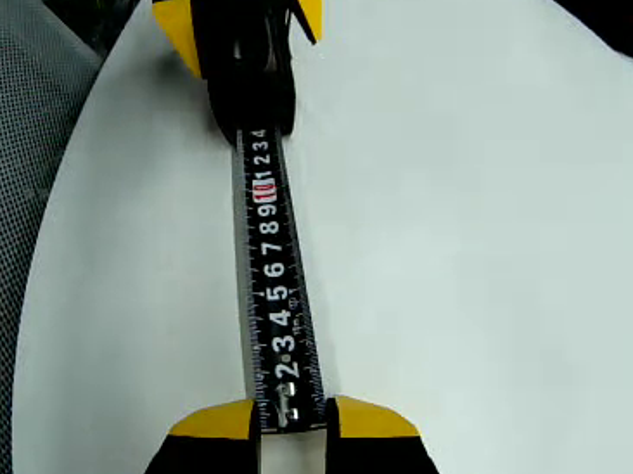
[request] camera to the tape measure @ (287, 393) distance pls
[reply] ~0.114 metres
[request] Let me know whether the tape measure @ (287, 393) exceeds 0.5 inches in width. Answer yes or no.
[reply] yes
